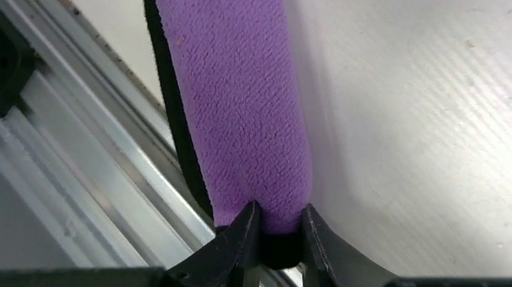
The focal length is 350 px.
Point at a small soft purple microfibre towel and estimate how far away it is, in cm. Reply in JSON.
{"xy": [219, 2], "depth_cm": 13.1}
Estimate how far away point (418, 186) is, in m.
0.15
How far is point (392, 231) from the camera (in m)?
0.16
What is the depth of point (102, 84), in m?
0.20
